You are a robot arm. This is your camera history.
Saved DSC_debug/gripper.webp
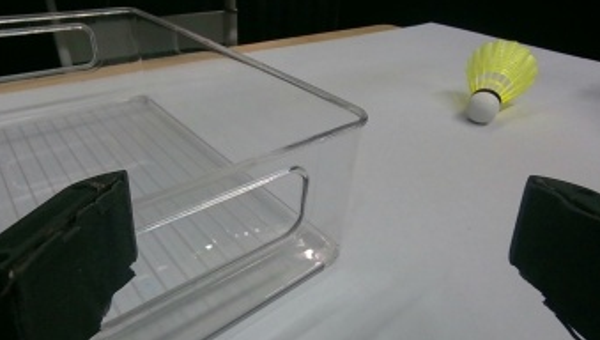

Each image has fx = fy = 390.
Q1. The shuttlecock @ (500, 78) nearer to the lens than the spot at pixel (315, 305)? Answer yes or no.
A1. no

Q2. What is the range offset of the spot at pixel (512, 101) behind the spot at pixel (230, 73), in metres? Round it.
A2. 0.17m

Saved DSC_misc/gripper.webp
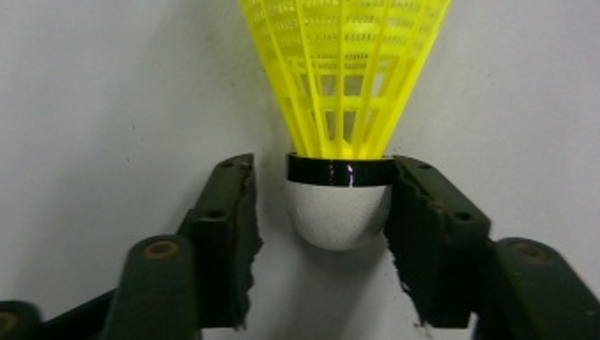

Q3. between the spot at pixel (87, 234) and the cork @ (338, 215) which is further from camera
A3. the spot at pixel (87, 234)

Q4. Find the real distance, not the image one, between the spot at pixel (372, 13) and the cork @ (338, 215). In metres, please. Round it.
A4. 0.04m

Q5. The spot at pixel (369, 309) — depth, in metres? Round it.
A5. 0.11m

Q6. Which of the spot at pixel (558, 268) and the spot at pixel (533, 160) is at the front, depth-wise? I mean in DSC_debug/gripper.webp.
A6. the spot at pixel (558, 268)

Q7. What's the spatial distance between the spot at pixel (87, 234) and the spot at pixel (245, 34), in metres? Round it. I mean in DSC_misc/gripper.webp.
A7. 0.07m

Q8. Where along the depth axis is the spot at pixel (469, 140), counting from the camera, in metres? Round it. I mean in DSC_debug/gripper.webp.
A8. 0.32m

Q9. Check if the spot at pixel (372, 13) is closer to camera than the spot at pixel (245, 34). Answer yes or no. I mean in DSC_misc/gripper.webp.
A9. yes

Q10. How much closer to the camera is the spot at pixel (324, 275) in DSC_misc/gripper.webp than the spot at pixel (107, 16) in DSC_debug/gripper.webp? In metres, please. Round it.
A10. 0.19m

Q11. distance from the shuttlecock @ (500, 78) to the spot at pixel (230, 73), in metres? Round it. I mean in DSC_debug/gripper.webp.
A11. 0.25m

